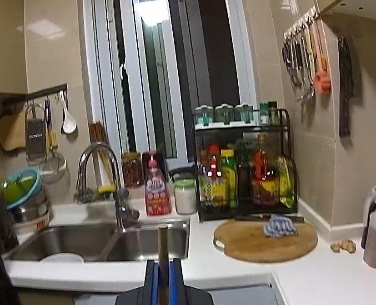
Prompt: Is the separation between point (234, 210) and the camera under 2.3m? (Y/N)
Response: Y

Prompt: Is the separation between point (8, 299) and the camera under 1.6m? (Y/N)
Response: Y

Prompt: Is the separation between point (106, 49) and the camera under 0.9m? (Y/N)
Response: N

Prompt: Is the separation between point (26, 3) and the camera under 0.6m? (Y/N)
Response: N

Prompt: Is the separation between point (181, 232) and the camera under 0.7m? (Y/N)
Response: N

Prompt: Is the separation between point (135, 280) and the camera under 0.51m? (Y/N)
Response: N

